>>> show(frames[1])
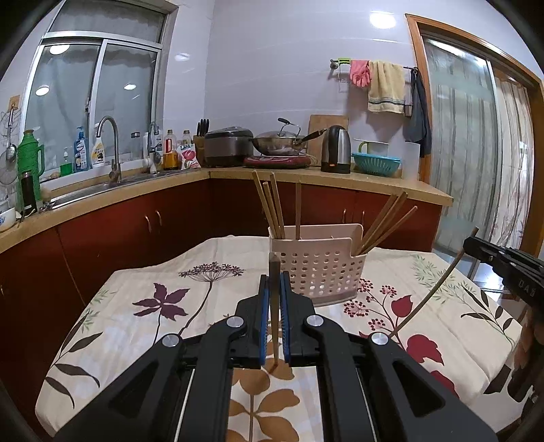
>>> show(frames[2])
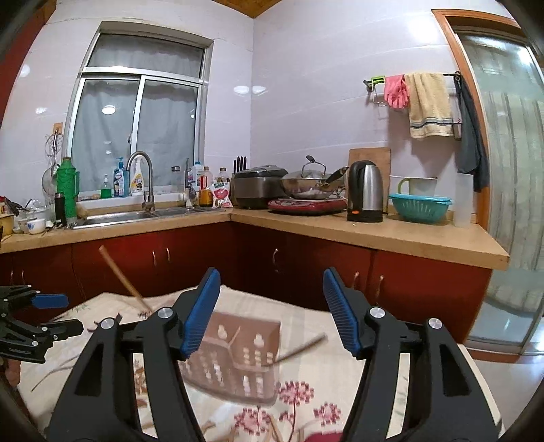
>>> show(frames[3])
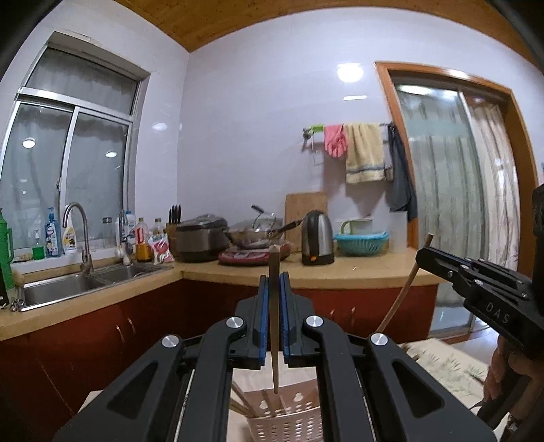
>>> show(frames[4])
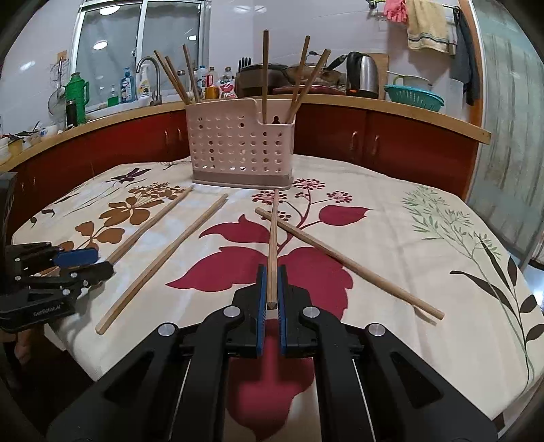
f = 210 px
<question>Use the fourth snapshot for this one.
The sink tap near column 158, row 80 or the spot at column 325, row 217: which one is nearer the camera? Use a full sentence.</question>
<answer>Of the sink tap near column 158, row 80 and the spot at column 325, row 217, the camera is closer to the spot at column 325, row 217.</answer>
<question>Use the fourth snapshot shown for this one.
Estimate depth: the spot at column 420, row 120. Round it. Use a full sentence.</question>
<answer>The range from the camera to the spot at column 420, row 120 is 45cm.</answer>
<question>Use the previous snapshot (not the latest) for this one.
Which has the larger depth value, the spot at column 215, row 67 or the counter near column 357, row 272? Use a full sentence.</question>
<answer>Of the spot at column 215, row 67 and the counter near column 357, row 272, the more distant from the viewpoint is the spot at column 215, row 67.</answer>
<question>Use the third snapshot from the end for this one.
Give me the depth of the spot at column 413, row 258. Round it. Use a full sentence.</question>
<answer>From the look of it, the spot at column 413, row 258 is 46cm from the camera.</answer>
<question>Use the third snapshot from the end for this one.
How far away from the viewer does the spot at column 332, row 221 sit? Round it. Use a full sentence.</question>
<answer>The spot at column 332, row 221 lies at roughly 76cm from the camera.</answer>
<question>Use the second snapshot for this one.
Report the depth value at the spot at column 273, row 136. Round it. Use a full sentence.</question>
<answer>Relative to the camera, the spot at column 273, row 136 sits at a depth of 155cm.</answer>
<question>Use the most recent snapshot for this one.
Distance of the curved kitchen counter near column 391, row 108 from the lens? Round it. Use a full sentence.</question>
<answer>The range from the camera to the curved kitchen counter near column 391, row 108 is 50cm.</answer>
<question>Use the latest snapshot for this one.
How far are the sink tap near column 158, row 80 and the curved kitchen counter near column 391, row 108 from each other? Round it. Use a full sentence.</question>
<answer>A string stretched from the sink tap near column 158, row 80 to the curved kitchen counter near column 391, row 108 would measure 131cm.</answer>
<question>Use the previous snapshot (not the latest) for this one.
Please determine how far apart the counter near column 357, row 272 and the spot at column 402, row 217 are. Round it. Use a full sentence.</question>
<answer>The direct distance between the counter near column 357, row 272 and the spot at column 402, row 217 works out to 43cm.</answer>
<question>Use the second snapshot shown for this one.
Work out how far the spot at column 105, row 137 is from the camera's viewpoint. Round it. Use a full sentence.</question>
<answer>The spot at column 105, row 137 appears at a camera distance of 111cm.</answer>
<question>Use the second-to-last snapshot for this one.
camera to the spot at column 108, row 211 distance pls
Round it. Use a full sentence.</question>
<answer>The spot at column 108, row 211 sits 114cm from the camera.</answer>
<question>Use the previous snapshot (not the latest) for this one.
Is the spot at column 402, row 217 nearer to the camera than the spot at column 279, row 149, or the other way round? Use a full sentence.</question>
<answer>Measured from the camera, the closer of the spot at column 279, row 149 and the spot at column 402, row 217 is the spot at column 402, row 217.</answer>
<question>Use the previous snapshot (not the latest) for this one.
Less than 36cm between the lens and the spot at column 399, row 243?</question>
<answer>no</answer>
